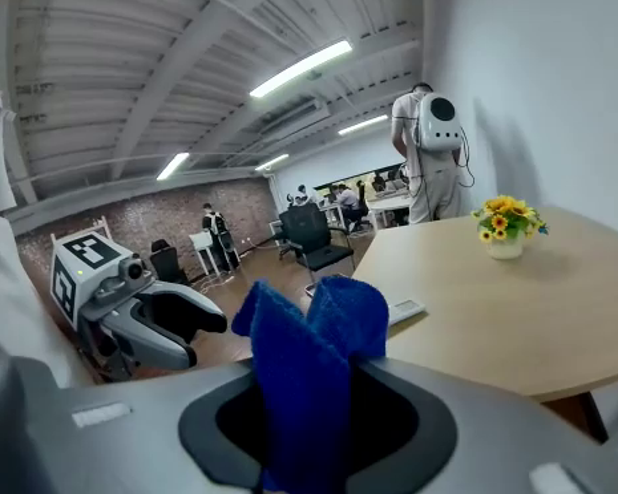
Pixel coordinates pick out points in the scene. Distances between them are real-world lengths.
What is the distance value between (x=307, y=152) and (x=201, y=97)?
303.6 cm

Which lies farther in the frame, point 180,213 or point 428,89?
point 180,213

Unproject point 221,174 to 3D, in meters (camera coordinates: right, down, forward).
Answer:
(-2.249, -1.841, 4.816)

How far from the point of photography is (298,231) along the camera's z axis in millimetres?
1983

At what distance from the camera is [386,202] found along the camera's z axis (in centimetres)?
209.8

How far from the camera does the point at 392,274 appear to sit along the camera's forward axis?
1.814 feet

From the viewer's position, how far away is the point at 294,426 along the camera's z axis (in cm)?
7.2

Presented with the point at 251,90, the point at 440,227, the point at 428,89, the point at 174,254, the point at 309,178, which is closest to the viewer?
the point at 440,227

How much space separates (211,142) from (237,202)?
231.7 cm

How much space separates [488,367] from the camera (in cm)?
19.0

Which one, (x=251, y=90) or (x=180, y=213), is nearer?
(x=251, y=90)

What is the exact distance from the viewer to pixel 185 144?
10.972 feet

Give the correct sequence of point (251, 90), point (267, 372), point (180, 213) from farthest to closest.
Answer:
point (180, 213)
point (251, 90)
point (267, 372)

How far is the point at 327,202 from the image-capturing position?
470.6 centimetres

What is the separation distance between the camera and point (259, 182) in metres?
6.253

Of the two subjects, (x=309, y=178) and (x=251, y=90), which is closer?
(x=251, y=90)

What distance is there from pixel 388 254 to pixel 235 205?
216.09 inches

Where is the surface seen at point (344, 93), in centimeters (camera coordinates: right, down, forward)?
(60.9, -284.3, 315.4)

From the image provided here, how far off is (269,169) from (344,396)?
588.4 centimetres

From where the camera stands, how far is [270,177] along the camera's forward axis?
5.788 metres

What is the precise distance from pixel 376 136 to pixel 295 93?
2692 millimetres

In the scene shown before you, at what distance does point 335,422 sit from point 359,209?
14.332 feet

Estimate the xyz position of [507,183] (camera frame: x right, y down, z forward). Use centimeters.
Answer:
(145.5, -48.7, 105.2)
